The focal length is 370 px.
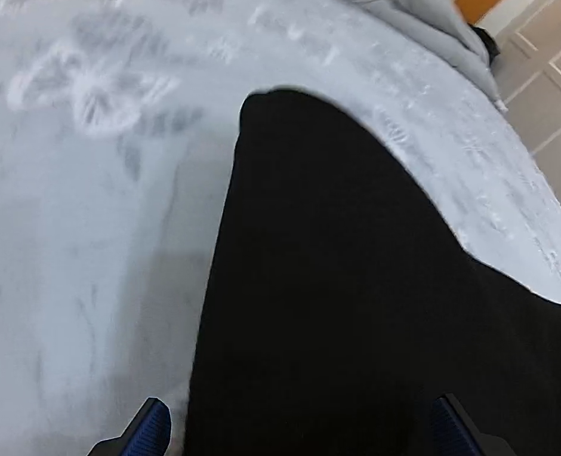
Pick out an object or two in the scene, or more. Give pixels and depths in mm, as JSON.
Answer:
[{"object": "pants", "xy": [348, 381], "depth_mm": 138}]

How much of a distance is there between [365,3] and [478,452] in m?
1.02

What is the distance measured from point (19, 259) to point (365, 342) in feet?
0.51

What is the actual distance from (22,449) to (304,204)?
0.16 metres

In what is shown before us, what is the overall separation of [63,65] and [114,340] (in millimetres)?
208

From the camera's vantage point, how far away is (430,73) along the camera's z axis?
74.8cm

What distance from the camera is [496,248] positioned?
1.174 feet

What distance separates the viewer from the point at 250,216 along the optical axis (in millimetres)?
168

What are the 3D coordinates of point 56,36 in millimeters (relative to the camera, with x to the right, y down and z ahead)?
(-182, -170, 238)

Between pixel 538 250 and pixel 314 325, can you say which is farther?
pixel 538 250

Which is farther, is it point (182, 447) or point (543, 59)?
point (543, 59)

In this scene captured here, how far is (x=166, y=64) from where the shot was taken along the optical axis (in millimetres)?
268

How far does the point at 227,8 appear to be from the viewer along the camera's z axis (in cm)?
40.9

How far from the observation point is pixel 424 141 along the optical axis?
42.2 cm

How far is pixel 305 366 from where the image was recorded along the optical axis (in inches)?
5.34

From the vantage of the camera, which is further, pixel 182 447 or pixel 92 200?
pixel 92 200

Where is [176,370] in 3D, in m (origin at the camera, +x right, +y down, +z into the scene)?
(-0.043, 0.056, 0.139)

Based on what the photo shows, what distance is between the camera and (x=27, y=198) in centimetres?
15.1
